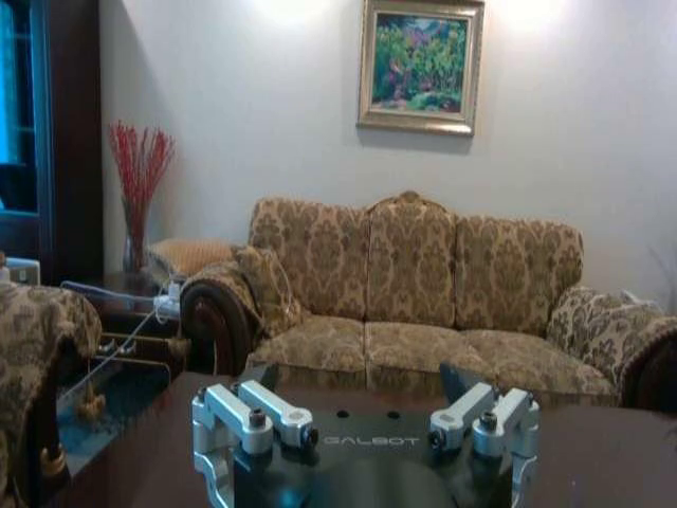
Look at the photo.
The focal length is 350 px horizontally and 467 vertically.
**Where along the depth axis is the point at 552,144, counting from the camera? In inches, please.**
89.2 inches.

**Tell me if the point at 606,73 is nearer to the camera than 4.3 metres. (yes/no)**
Yes.

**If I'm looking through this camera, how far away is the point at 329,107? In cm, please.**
231.8 centimetres.

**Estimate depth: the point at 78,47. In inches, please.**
84.4 inches.

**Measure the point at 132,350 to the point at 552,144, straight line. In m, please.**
2.636 metres.

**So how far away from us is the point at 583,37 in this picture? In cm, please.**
221.3 centimetres.

